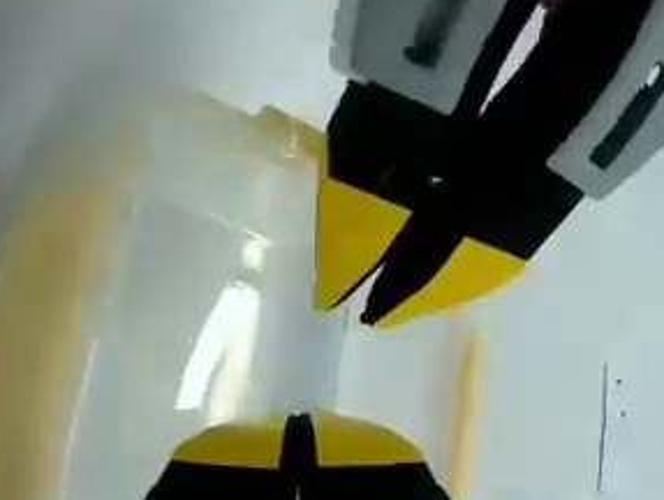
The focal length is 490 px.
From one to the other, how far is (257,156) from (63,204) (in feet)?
0.32

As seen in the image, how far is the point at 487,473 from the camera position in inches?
10.95

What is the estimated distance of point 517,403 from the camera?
30.7cm

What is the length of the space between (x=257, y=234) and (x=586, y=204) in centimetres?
34.8

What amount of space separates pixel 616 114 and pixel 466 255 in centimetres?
4.6

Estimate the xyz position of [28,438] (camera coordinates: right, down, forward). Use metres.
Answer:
(-0.112, 0.075, 0.150)

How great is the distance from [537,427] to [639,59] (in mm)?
303

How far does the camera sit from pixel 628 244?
47.4 centimetres

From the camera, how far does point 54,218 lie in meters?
0.17

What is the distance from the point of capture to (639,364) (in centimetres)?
44.1

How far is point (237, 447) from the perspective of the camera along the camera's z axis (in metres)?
0.09

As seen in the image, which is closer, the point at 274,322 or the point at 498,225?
the point at 498,225

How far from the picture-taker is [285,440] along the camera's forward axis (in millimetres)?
96

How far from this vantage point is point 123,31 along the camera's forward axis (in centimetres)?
20.6

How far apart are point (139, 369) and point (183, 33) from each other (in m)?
0.17

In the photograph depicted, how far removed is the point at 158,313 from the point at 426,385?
0.500 ft

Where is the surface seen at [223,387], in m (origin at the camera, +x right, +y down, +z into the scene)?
(-0.045, 0.060, 0.200)

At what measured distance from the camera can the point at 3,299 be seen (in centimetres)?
15.6

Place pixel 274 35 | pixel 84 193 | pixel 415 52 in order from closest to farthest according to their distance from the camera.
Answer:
pixel 415 52, pixel 84 193, pixel 274 35

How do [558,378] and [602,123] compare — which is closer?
[602,123]

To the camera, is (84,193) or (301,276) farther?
(301,276)

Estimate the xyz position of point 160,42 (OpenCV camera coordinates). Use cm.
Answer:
(-8.4, -10.2, 21.7)

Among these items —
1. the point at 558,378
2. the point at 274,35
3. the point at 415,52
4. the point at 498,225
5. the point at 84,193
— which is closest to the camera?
the point at 415,52
